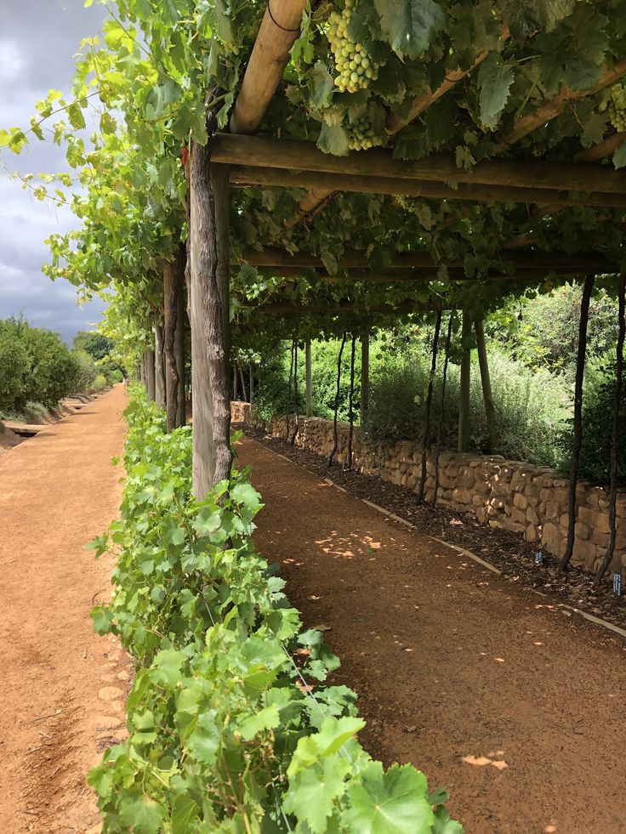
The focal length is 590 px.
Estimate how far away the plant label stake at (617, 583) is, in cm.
461.7
